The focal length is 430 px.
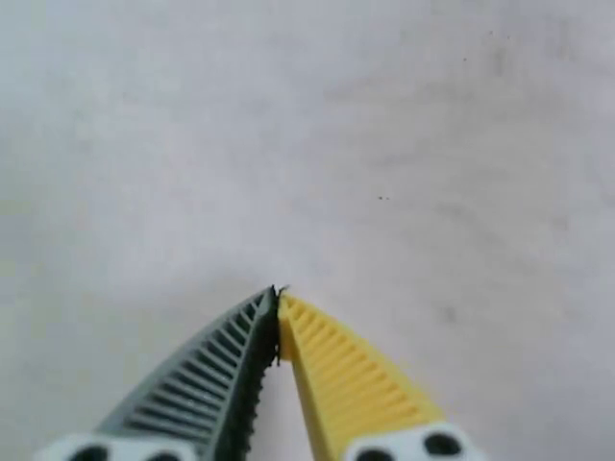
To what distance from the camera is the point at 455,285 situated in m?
0.14

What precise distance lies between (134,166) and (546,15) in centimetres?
16.4

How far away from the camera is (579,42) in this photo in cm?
16.1

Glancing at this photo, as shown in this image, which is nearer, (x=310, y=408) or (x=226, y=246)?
(x=310, y=408)

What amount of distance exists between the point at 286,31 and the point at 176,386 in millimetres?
135

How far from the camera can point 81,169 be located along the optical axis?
160 millimetres

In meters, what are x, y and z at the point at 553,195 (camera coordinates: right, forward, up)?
(0.084, 0.150, 0.013)

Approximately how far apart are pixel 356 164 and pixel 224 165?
0.05 metres

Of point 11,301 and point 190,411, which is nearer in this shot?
point 190,411

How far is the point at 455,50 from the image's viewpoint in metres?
0.16

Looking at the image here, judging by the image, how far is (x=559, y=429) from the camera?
135mm

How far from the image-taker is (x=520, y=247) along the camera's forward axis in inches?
5.78

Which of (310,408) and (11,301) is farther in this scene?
(11,301)

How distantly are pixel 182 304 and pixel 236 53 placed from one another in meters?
0.10

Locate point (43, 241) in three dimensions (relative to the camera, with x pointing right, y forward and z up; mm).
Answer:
(-94, 155, -3)

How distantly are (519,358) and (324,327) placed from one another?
0.234 ft

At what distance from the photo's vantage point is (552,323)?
5.58 inches

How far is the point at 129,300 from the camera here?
0.490 ft

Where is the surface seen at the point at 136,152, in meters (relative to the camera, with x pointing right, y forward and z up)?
(-0.063, 0.160, 0.030)

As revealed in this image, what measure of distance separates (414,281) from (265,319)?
57 millimetres

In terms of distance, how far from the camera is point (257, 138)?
15.9 centimetres
